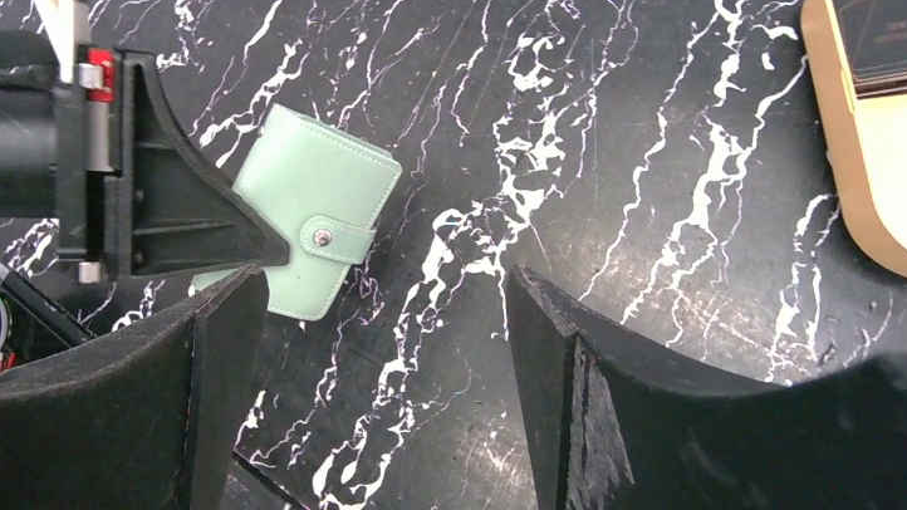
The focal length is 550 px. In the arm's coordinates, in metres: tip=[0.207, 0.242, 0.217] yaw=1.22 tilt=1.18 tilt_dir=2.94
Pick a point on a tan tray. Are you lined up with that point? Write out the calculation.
Tan tray: at (882, 130)
Where the gripper would land if lowered straight down: (508, 329)
Gap right in the image ≈ 0.210 m
Gap up in the image ≈ 0.099 m
Image right, in the arm's axes = (cos(yaw), sin(yaw)) = (cos(1.22), sin(1.22)) = (0.344, 0.939)
Image up, in the arm's axes = (-sin(yaw), cos(yaw)) = (-0.939, 0.344)
Move = gap right × image right + gap up × image up = 0.210 × (0.344, 0.939) + 0.099 × (-0.939, 0.344) = (-0.021, 0.231) m
Target = tip + move = (0.207, 0.242) + (-0.021, 0.231) = (0.186, 0.473) m
Length of the move = √((-0.021)² + 0.231²) = 0.232 m
Lined up (within 0.02 m)? 0.232 ≥ 0.02, so no
